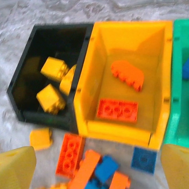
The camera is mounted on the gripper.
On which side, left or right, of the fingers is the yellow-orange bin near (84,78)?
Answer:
Left.
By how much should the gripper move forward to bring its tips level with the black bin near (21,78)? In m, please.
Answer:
0.18 metres.
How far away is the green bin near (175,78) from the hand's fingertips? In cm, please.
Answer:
14 centimetres.
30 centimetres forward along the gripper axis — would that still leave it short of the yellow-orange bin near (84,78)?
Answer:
No.
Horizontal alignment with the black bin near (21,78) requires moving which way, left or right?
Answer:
Left.
